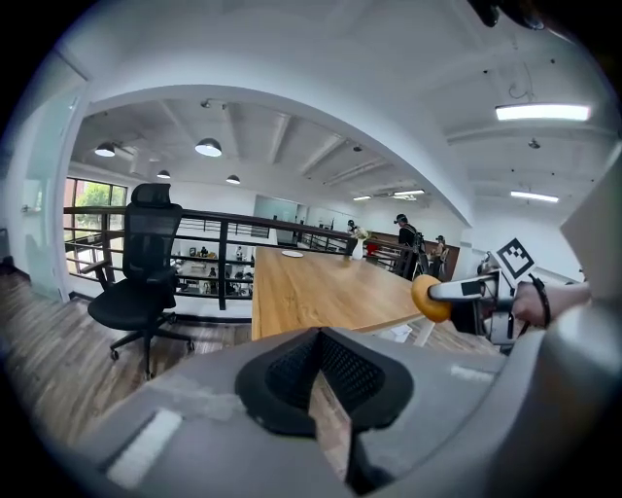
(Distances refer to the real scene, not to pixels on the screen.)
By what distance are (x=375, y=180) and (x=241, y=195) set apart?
17.989ft

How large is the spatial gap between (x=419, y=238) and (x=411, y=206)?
10.571ft

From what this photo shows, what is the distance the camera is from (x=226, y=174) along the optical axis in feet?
16.97

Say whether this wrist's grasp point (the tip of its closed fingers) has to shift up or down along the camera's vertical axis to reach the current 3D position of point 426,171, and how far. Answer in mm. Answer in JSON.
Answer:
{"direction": "up", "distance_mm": 1300}

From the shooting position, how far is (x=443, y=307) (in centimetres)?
16.7

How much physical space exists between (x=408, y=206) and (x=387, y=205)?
2.977ft

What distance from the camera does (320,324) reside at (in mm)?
348

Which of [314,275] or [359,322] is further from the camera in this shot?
[314,275]

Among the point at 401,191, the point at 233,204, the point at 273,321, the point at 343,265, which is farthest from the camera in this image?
the point at 233,204

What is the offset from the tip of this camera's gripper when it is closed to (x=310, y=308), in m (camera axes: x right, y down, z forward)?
(-0.016, 0.117, 0.303)

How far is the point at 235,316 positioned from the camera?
120.1cm

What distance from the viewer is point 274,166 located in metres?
5.81

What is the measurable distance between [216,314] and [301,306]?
1197mm

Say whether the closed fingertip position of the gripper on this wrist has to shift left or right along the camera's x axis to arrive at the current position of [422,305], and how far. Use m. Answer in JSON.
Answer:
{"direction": "right", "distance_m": 0.166}

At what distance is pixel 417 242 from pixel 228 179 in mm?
6175

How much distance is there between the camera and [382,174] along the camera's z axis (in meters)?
4.50

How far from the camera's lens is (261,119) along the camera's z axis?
2987 mm

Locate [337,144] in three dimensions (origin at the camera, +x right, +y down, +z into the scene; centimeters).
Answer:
(66.3, -287.7, 342.5)

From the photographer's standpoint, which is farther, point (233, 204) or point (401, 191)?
point (233, 204)

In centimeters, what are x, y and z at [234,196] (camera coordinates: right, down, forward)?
(-330.6, -228.2, 556.4)

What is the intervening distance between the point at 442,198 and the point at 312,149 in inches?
159.64

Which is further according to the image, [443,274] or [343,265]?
[443,274]

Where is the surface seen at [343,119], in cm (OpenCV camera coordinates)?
(31.0, -134.6, 118.3)

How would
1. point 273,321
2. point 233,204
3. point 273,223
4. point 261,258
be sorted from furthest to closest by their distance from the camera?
point 233,204, point 273,223, point 261,258, point 273,321

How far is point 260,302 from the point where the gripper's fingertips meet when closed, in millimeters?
337

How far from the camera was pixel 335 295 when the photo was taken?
53.3 centimetres

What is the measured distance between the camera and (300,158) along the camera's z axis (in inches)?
197.46
